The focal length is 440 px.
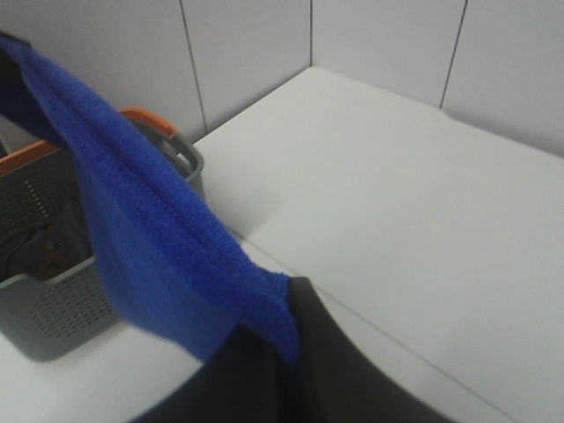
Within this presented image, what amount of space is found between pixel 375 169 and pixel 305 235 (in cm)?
22.1

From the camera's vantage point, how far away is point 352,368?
0.247ft

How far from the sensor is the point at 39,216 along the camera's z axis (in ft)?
2.640

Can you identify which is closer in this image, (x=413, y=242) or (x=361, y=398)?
(x=361, y=398)

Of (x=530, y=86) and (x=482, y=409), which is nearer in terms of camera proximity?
(x=482, y=409)

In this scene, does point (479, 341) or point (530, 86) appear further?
point (530, 86)

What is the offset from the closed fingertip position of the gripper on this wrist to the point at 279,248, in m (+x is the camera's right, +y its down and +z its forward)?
(-0.004, 0.060, 0.654)

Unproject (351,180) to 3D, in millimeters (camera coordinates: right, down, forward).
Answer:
(138, -32, 881)

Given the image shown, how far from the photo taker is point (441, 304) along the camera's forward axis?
2.221 ft

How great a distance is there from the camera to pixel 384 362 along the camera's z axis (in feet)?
2.037

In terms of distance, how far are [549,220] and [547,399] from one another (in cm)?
32.2

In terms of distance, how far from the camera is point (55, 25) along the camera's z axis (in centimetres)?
69.3

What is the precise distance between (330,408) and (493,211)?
82.5 centimetres

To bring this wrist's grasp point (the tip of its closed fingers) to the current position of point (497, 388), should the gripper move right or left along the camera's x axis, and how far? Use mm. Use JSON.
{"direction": "right", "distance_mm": 284}

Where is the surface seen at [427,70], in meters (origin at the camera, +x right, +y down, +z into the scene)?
(0.326, -0.282, 0.993)

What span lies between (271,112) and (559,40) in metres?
0.588

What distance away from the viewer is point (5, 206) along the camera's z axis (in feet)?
2.472

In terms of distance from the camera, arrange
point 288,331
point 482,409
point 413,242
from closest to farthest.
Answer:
point 288,331 < point 482,409 < point 413,242

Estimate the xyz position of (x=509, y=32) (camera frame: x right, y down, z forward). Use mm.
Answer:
(424, -306, 829)

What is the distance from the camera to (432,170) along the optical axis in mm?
882

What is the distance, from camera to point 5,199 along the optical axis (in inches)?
29.45

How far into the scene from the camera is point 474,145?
0.924 m

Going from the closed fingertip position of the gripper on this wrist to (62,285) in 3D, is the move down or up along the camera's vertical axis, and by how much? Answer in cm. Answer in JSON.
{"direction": "down", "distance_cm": 8.2}

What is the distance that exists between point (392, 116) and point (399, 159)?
14.5 cm

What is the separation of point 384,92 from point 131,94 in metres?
0.592

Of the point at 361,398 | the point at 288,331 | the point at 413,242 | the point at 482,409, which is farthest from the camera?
the point at 413,242

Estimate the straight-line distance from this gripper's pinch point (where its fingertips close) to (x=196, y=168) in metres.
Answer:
0.588
